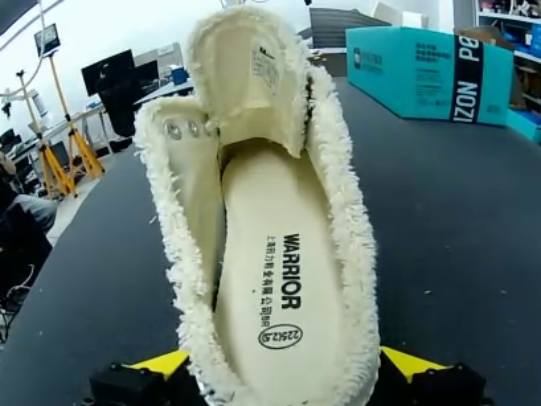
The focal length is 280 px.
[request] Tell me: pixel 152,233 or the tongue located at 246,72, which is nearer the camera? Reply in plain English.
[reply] Pixel 152,233 and the tongue located at 246,72 differ in depth, and the closer of them is the tongue located at 246,72.
